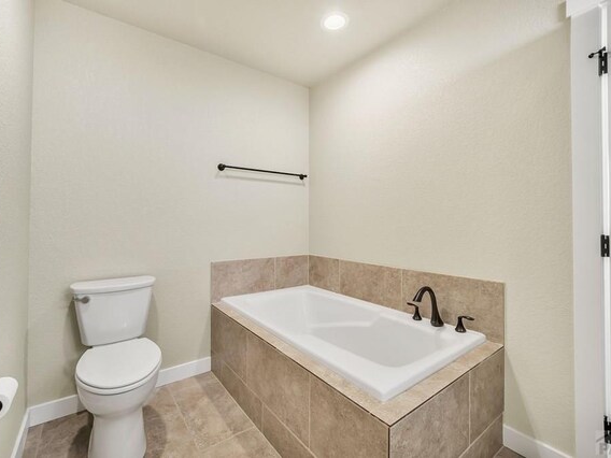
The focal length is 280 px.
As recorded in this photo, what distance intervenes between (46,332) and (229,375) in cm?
114

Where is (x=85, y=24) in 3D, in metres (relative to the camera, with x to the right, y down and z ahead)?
(-1.41, -1.31, 1.75)

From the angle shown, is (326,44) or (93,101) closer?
(93,101)

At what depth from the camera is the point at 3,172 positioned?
111cm

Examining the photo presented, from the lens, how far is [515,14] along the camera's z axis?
59.6 inches

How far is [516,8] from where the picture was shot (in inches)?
59.4

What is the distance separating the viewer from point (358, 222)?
2340 millimetres

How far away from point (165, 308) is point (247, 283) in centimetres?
67

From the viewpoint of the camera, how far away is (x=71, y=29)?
5.59ft

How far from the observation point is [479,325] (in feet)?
5.39

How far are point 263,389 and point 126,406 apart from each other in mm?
655

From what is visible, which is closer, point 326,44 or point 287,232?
point 326,44

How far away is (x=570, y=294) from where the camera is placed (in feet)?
4.45

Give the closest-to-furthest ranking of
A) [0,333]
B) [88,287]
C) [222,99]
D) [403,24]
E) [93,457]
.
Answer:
1. [0,333]
2. [93,457]
3. [88,287]
4. [403,24]
5. [222,99]

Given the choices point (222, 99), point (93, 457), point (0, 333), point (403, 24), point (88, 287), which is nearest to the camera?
point (0, 333)

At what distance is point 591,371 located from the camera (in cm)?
129

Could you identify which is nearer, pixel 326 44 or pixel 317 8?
pixel 317 8

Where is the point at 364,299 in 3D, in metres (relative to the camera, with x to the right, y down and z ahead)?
(0.45, 0.56, 2.26)

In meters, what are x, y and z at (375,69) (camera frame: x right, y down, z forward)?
(0.53, -1.22, 2.20)

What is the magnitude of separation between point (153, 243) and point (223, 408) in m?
1.20

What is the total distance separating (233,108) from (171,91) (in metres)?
0.49

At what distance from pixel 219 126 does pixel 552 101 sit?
82.0 inches

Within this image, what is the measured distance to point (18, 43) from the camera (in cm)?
129
